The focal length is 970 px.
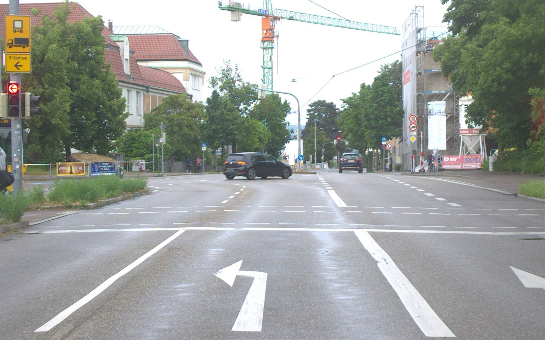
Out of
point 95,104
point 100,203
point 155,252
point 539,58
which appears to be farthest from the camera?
point 95,104

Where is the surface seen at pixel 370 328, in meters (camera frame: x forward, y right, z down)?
(8.37, 0.85, 1.39)

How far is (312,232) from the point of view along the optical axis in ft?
57.4

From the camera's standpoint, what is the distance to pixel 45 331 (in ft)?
26.4

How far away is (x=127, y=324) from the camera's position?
8466 millimetres

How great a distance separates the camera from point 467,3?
60.9 m

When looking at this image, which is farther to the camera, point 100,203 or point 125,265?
point 100,203

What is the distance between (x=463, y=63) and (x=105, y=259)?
56822 mm

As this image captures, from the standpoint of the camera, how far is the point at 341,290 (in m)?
10.8

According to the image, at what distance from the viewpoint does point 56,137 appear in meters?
67.9

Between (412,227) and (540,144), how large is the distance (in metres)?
40.7

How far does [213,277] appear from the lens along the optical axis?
37.5 feet

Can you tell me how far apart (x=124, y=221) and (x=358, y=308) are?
38.6ft

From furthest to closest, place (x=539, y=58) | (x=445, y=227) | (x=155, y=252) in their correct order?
(x=539, y=58) → (x=445, y=227) → (x=155, y=252)

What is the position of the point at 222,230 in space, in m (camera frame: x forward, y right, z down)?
(17.98, -0.89, 1.17)

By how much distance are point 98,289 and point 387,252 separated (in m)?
5.24

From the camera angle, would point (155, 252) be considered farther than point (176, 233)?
No

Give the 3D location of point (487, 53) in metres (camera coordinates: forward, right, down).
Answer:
(55.24, 12.34, -6.41)

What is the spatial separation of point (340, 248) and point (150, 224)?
564 centimetres

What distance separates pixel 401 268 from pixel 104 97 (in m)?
64.3

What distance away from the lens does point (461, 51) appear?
67.8 meters

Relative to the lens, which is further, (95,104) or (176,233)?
(95,104)

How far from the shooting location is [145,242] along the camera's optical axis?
51.5 feet
